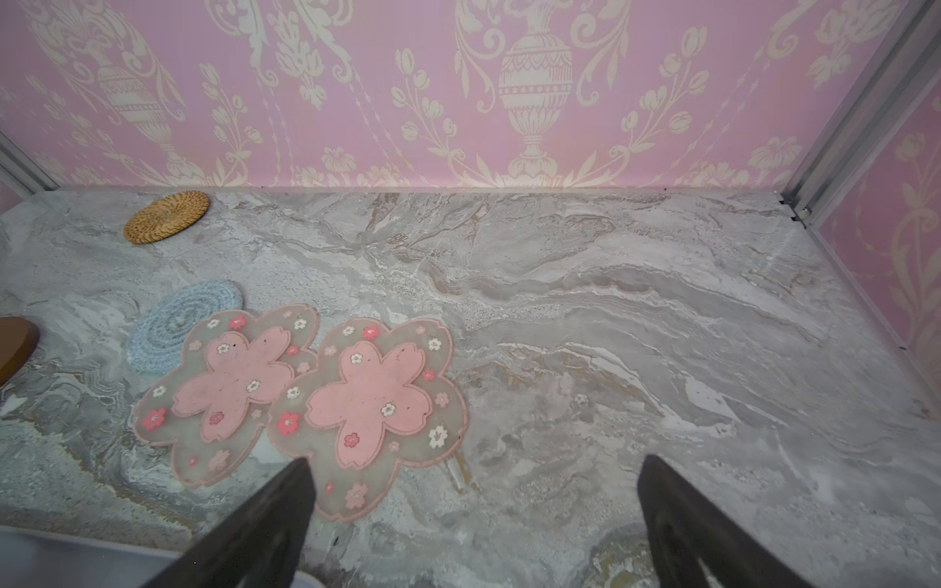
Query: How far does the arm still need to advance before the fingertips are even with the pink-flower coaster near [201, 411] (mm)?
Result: 142 mm
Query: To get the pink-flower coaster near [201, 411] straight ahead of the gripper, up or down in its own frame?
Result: down
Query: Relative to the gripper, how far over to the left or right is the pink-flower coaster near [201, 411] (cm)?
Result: 22.2 cm to the left
